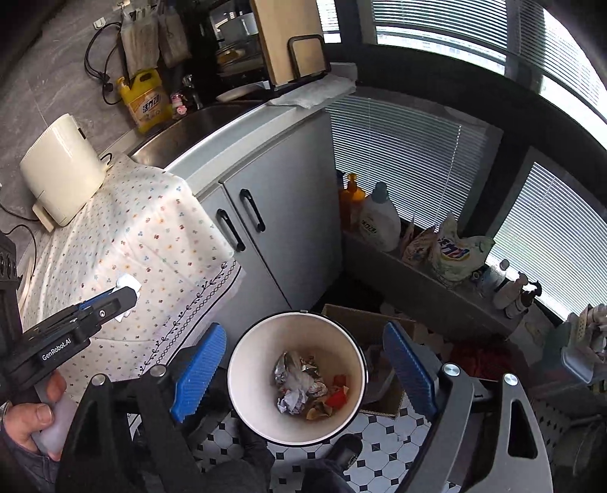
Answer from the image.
Say the depth of pixel (190, 192). Report lengths in millimetres. Number only. Answer: 319
Say the depth of pixel (163, 266). Report lengths in millimetres. Number only. Answer: 332
Say the depth of pixel (276, 207). Report lengths in millimetres. Number only. Answer: 528
Say the depth of pixel (135, 180). Report lengths in millimetres. Number only. Answer: 345
Say the depth of pixel (117, 369). Report lengths in millimetres. Number only. Answer: 306
Say the depth of pixel (404, 273). Report lengths in millimetres. Number only. Answer: 807
